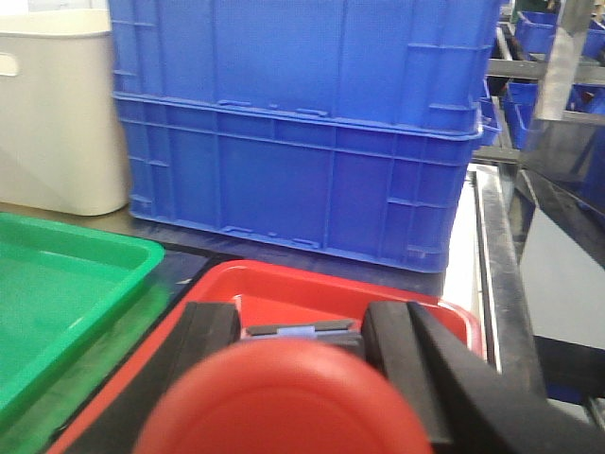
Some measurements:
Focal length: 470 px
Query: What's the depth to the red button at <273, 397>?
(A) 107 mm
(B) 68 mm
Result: B
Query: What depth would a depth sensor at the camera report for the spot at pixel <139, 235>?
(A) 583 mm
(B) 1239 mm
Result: A
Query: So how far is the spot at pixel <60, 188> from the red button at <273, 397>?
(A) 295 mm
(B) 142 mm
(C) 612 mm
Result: C
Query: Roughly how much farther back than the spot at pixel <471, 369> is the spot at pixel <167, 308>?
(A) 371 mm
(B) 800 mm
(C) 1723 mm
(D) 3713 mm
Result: A
